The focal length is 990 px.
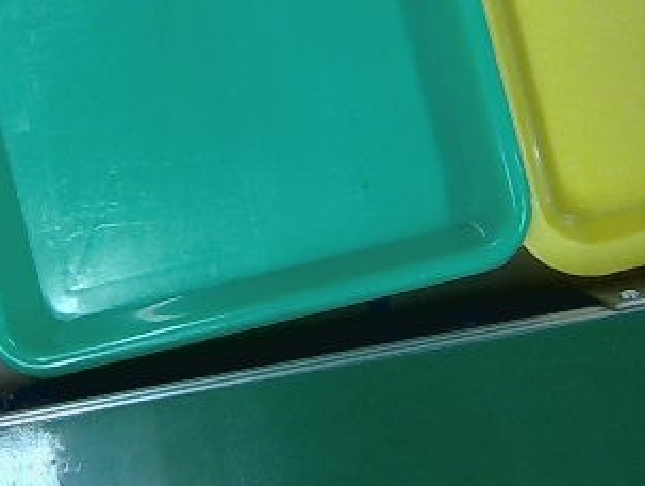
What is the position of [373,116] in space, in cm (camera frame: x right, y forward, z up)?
(2.4, 45.7, 5.9)

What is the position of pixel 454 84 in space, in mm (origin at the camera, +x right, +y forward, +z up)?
(60, 447, 72)

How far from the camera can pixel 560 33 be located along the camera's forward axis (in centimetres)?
45.5

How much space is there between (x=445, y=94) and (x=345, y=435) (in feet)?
0.523

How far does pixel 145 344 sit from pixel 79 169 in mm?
89

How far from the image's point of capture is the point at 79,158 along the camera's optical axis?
46.7cm

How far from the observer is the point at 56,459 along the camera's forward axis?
41.2cm

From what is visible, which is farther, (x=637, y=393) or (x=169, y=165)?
(x=169, y=165)

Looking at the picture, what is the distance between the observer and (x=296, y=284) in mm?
449

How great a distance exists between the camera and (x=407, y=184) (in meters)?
0.459

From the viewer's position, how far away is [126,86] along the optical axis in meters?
0.463

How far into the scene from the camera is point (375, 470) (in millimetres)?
406

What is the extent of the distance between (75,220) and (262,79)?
110 millimetres

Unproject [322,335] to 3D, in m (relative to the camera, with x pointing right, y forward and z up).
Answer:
(0.000, 0.467, -0.043)

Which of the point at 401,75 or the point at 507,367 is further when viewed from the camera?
the point at 401,75

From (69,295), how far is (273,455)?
0.436 feet

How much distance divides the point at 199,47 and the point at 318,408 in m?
0.176

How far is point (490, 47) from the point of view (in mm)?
428

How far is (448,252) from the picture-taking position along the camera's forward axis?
1.437 ft

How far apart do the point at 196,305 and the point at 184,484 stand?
0.275 ft
